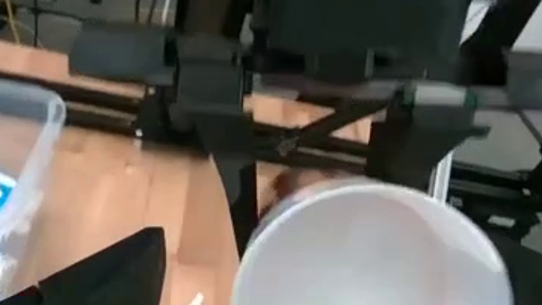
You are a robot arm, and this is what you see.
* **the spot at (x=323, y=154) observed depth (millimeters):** 785
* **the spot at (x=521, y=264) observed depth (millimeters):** 84
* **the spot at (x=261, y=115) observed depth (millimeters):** 835
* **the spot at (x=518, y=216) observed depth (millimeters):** 838
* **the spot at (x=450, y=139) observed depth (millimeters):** 203
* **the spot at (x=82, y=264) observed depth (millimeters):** 81
